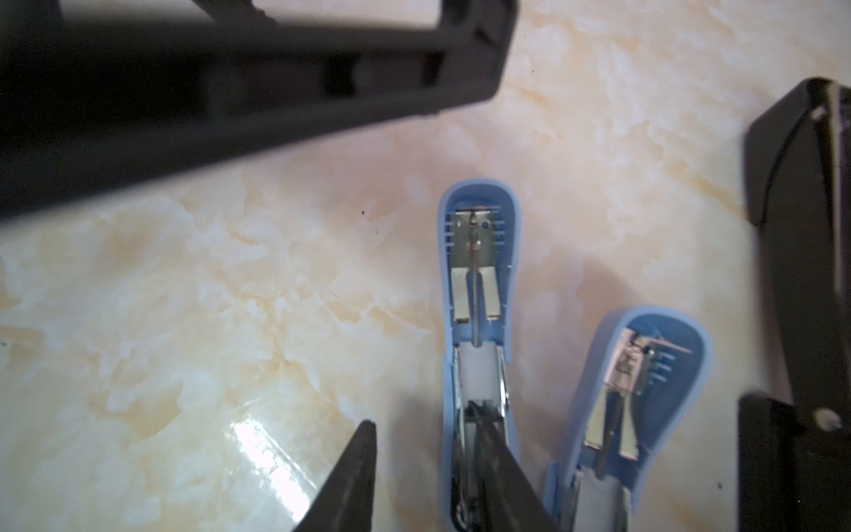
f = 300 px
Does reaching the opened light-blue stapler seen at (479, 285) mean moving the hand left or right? right
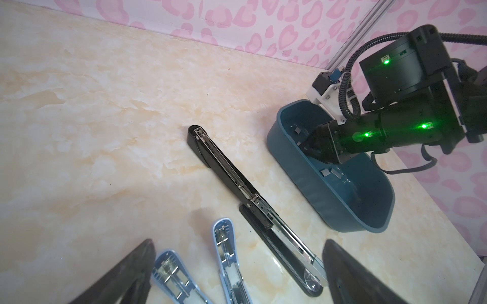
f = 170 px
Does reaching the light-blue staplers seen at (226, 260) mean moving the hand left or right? left
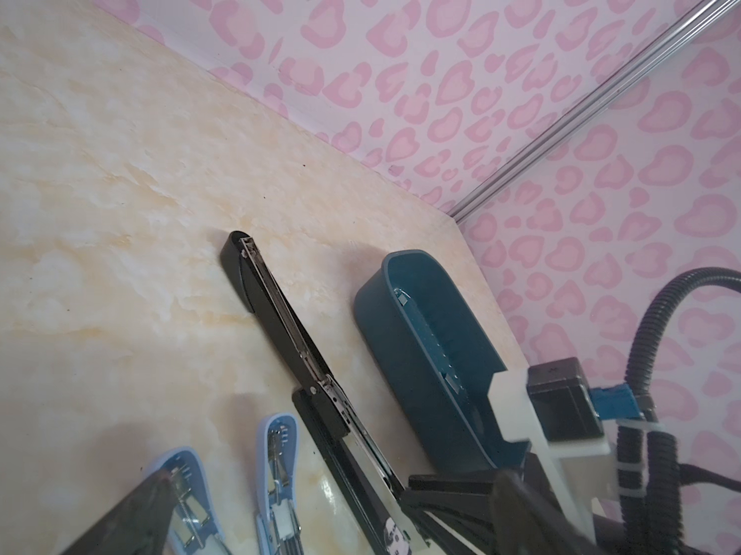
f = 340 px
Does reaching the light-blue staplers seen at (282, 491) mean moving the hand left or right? left
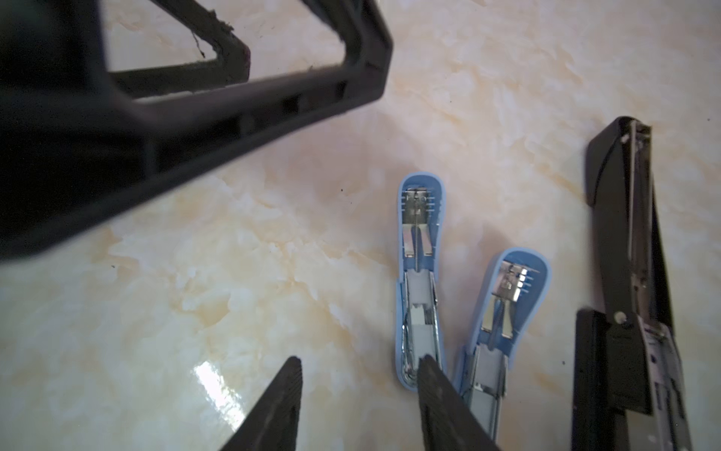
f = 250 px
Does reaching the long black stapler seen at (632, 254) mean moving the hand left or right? right
